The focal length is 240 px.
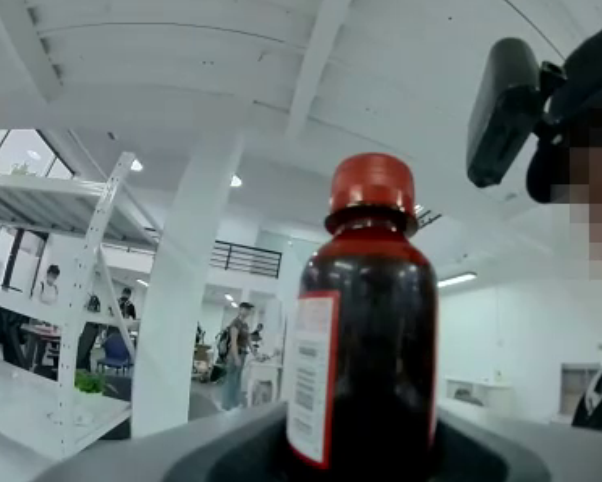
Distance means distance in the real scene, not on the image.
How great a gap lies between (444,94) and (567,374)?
3.090 meters

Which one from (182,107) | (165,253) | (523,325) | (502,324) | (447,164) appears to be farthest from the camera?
(502,324)

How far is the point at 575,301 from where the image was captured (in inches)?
64.17

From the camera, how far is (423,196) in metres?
1.803

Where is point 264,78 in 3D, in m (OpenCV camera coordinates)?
(-0.257, -1.022, 1.450)

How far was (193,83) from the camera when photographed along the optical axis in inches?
59.97

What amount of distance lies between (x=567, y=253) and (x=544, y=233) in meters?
0.578

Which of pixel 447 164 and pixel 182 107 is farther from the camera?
pixel 447 164

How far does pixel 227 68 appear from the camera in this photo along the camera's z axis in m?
1.410

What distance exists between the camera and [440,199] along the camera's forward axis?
181.2cm

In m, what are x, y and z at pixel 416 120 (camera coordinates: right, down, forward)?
(0.750, -0.854, 1.490)

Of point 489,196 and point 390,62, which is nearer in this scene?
point 390,62

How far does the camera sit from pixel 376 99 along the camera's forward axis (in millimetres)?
1434

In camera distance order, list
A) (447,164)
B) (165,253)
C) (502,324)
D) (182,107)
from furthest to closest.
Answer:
1. (502,324)
2. (447,164)
3. (182,107)
4. (165,253)

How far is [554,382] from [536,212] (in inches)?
80.17

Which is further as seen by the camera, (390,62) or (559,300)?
(559,300)

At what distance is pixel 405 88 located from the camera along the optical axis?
130.0cm

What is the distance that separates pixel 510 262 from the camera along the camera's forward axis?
105.63 inches

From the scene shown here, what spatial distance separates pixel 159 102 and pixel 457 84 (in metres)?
1.852

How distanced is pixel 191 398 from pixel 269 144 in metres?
1.634

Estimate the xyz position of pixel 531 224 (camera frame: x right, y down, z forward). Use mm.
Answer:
(2255, -260, 1779)

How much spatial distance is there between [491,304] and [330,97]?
11.351 ft

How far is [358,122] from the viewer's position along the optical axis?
1638 mm
